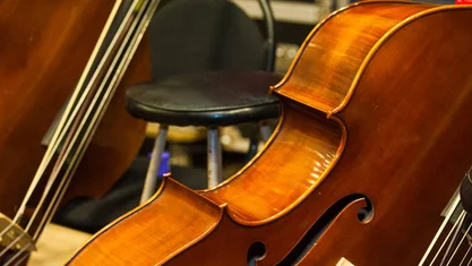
Need the closer of pixel [425, 97] and pixel [211, 27] to the camera.
A: pixel [211, 27] B: pixel [425, 97]
B
In three-dimensional space, how far apart are pixel [211, 27] and the black stool cushion at pixel [205, 99]?
A: 0.69 m B: 1.02 m
A
What's the distance from my viewpoint to the black stool cushion at pixel [205, 99]?
A: 2.25 m B: 0.71 m C: 1.26 m D: 4.01 m
A
